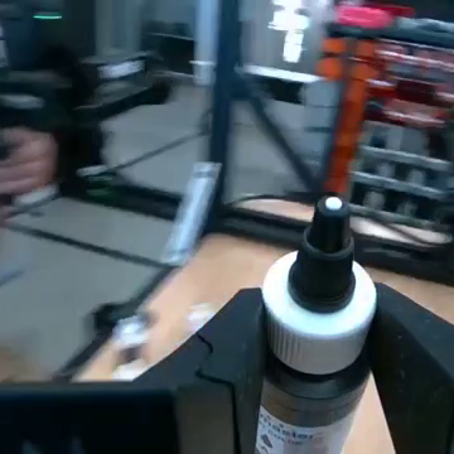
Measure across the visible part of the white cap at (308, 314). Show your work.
Actual size ≈ 2.3 cm
Edges: (266, 307), (368, 324)
Size in the image = √((368 - 266)² + (324 - 307)²) = 103 px
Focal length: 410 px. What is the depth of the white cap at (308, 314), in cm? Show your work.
Distance = focal length · actual size / size in the image = 410 · 2.3 / 103 = 9.2 cm
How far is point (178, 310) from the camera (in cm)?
44.8
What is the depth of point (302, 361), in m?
0.09
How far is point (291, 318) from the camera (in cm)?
9.0
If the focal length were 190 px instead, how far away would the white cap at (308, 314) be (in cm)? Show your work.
Distance = focal length · actual size / size in the image = 190 · 2.3 / 103 = 4.2 cm
